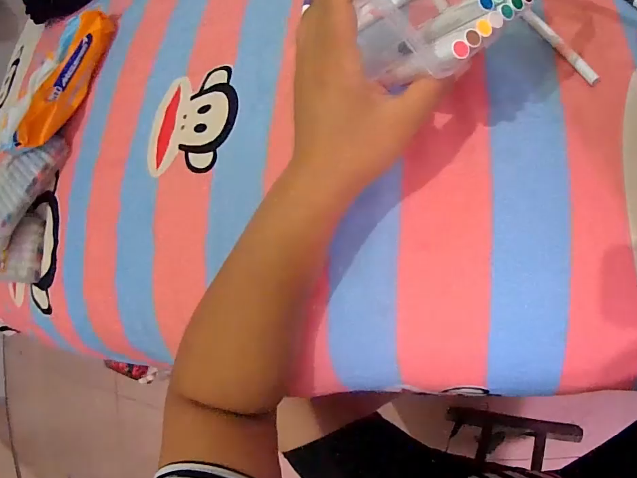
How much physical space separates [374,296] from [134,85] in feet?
1.172

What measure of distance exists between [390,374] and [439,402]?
2.185 ft

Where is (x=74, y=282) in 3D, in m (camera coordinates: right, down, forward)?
(-0.284, 0.050, 0.424)

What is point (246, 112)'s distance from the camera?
1.174 feet

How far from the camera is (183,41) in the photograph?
1.331 feet

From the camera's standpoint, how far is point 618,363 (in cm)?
22.4

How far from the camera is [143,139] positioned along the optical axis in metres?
0.398

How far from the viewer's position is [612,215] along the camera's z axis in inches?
8.58

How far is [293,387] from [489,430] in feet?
1.967

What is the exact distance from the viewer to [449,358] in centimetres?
28.0

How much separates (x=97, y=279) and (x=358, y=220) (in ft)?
0.963

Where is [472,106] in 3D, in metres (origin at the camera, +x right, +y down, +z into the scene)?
(0.105, -0.092, 0.267)

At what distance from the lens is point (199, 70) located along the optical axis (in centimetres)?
39.0

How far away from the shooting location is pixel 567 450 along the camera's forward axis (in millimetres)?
659

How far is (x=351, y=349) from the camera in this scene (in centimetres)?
30.0

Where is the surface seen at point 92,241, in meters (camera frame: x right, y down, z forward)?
(-0.247, 0.004, 0.406)
